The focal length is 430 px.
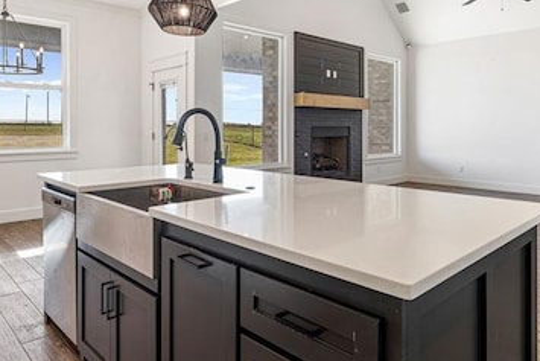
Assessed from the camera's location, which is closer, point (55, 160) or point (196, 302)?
point (196, 302)

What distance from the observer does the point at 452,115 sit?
778 cm

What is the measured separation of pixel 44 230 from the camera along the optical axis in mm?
2758

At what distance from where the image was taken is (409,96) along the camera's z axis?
8.46 meters

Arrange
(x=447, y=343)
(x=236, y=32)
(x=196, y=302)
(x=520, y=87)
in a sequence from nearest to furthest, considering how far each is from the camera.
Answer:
(x=447, y=343) < (x=196, y=302) < (x=236, y=32) < (x=520, y=87)

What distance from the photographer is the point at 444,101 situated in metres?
7.87

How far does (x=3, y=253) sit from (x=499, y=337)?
438 cm

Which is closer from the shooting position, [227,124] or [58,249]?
[58,249]

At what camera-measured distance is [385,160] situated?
8.16 meters

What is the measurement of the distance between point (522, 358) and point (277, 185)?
4.19 ft

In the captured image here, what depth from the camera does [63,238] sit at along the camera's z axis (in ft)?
8.14

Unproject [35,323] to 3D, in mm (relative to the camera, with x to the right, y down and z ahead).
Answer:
(-1364, 827, 2928)

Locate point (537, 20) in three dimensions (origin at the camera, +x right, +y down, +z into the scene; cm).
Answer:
(434, -258, 626)

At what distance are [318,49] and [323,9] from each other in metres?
0.65

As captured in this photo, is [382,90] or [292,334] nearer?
[292,334]

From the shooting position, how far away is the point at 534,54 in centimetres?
650

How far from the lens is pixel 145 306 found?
1.74m

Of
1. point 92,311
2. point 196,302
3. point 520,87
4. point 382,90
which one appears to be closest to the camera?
point 196,302

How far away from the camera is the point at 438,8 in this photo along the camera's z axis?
6.95 meters

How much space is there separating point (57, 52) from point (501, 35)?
6858 millimetres

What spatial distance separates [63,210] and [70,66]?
3.98 metres

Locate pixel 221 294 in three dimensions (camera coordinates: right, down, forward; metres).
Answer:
(-0.13, 0.33, 1.35)

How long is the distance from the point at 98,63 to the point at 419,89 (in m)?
5.75
